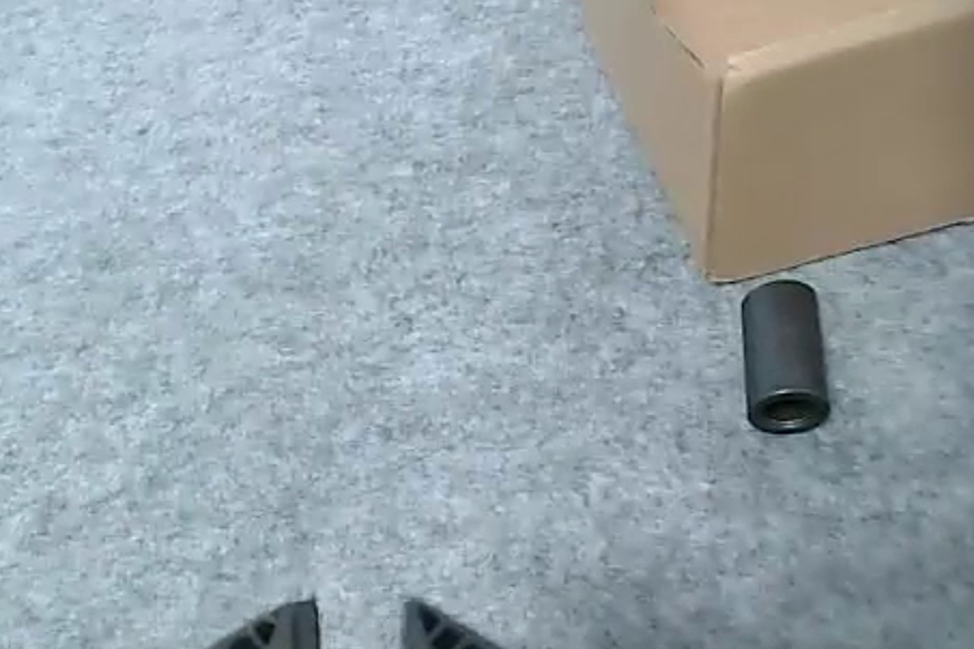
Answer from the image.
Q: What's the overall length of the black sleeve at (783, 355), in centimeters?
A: It comes to about 3.8 cm.
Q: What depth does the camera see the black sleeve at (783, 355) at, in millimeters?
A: Roughly 229 mm from the viewpoint.
